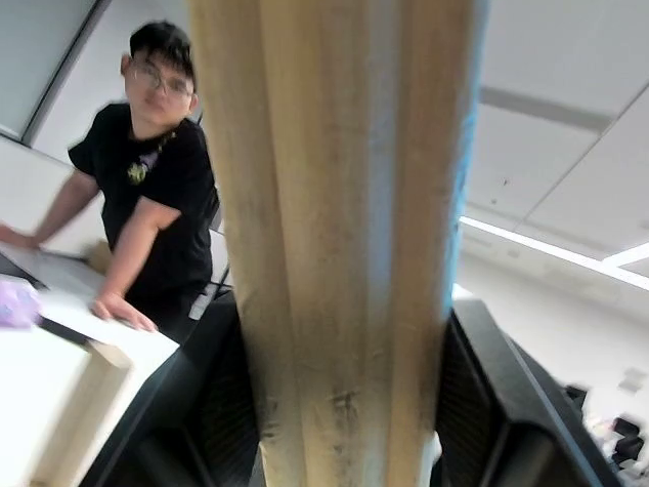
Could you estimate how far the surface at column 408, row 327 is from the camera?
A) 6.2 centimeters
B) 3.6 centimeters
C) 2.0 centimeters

A)

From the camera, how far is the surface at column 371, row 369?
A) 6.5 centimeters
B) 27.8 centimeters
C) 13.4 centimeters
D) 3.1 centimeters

A)

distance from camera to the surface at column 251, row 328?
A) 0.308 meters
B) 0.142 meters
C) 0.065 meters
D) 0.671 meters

C)

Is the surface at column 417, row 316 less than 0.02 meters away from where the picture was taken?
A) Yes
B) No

B)

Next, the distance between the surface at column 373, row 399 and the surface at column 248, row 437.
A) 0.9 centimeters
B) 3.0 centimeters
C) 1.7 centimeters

B)

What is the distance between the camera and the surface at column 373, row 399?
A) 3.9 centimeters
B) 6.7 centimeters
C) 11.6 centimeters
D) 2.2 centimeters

B)

